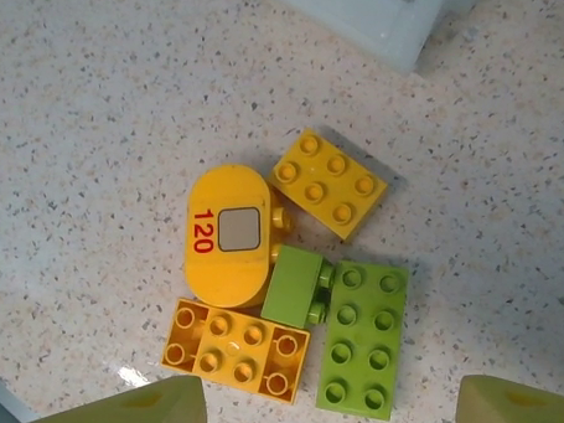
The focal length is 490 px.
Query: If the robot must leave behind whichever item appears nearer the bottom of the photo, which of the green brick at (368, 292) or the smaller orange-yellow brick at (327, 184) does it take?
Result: The smaller orange-yellow brick.
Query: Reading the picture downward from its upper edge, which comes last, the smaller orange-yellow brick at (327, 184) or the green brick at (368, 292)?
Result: The green brick.
